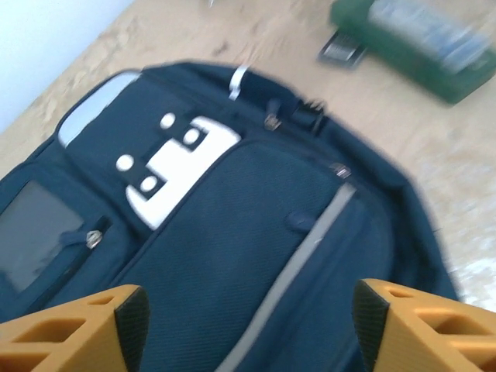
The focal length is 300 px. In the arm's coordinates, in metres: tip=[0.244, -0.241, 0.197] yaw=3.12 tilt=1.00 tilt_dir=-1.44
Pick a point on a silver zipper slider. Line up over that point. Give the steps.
Silver zipper slider: pixel (94, 236)
Going straight down, the gripper lands at: (290, 328)
Offset right in the image ≈ -0.167 m
Offset up in the image ≈ 0.075 m
Image right, in the arm's axes = (cos(yaw), sin(yaw)) = (cos(3.12), sin(3.12)) = (-1.000, 0.022)
Image up, in the arm's axes = (-sin(yaw), cos(yaw)) = (-0.022, -1.000)
Move = offset right × image right + offset up × image up = -0.167 × (-1.000, 0.022) + 0.075 × (-0.022, -1.000) = (0.165, -0.079) m
New position = tip + move = (0.244, -0.241) + (0.165, -0.079) = (0.409, -0.320) m
Distance to move = √(0.165² + (-0.079)²) = 0.183 m
Lined up before the move (within 0.02 m)? 0.183 ≥ 0.02, so no
